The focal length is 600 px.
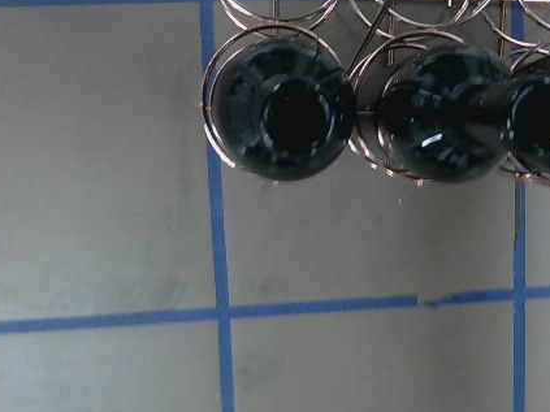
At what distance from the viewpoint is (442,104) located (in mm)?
306

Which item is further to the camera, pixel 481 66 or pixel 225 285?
pixel 225 285

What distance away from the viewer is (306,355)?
0.477 meters

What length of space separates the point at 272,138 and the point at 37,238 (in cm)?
26.2

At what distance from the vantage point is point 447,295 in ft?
1.550

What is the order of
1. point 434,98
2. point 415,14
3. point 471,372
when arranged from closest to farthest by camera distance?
point 434,98, point 415,14, point 471,372

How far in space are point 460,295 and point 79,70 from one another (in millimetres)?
338

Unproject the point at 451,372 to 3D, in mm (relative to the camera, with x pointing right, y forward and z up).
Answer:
(144, 480, -136)

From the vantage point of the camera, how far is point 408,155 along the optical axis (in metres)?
0.328

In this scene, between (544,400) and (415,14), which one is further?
(544,400)

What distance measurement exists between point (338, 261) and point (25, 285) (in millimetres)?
238

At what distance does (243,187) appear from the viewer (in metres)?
0.462

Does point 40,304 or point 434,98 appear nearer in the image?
point 434,98

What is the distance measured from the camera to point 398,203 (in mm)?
464

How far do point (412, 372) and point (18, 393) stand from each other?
1.009ft

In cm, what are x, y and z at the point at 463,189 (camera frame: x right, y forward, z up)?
(14.8, 46.3, 1.3)

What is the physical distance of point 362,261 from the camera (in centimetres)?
46.9

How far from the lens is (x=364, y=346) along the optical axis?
477mm

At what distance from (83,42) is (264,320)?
0.247 m

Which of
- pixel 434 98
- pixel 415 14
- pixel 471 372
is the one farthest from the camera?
pixel 471 372

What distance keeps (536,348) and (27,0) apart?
18.65 inches

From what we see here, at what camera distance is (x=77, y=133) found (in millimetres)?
458

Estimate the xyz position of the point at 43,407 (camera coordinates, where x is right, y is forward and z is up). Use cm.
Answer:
(-17.8, 48.1, -15.6)
